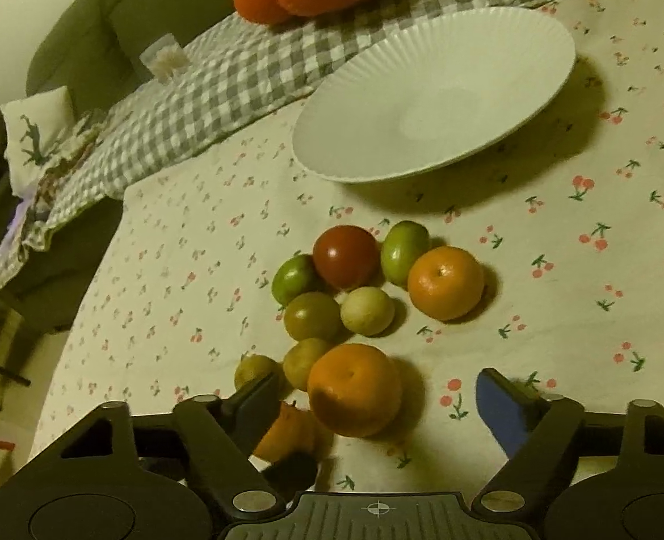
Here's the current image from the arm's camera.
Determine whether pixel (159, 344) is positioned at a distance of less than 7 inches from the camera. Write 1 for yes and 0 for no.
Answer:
0
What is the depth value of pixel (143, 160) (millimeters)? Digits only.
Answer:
544
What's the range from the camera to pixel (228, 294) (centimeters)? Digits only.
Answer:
30.2
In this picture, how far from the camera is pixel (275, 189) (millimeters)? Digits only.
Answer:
339
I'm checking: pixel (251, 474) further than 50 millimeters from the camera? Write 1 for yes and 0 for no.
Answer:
1
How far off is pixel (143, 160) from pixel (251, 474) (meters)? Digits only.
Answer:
0.572
